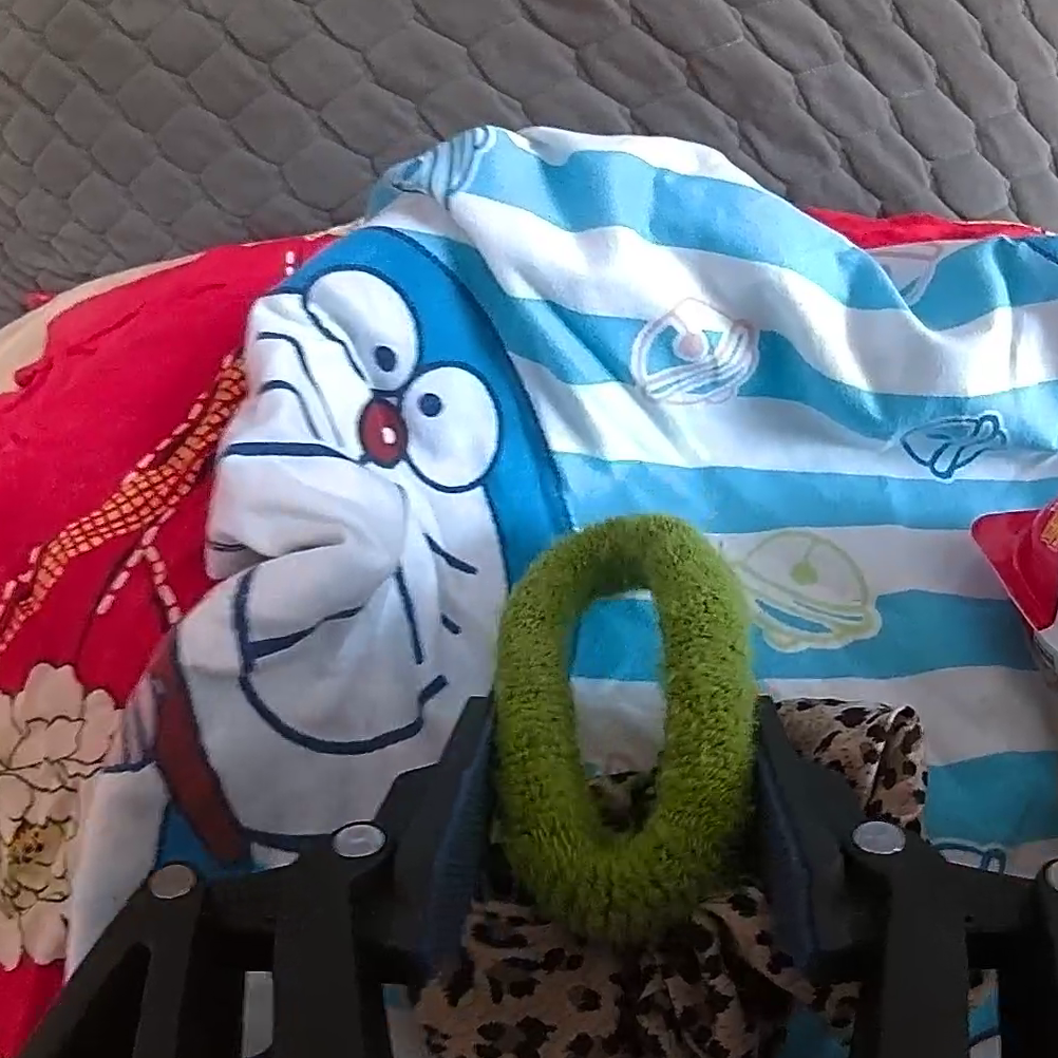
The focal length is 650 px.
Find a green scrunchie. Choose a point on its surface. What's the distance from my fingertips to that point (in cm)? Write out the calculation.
Where the fingertips would meet: at (624, 716), depth ≈ 13.1 cm
Green scrunchie: at (615, 887), depth ≈ 9.1 cm
Ahead = object depth − fingertip depth = 9.1 − 13.1 = -4.0 cm
Right of the fingertips ≈ -0.1 cm
Down from the fingertips ≈ 1.8 cm
Straight-line distance = √(ahead² + right² + down²) = √((-4.0)² + (-0.1)² + 1.8²) = 4.4 cm
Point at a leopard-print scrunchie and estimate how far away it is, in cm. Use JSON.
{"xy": [550, 1021], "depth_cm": 8.6}
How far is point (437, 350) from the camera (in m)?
0.157
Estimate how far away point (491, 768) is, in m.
0.103
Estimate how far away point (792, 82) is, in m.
0.316
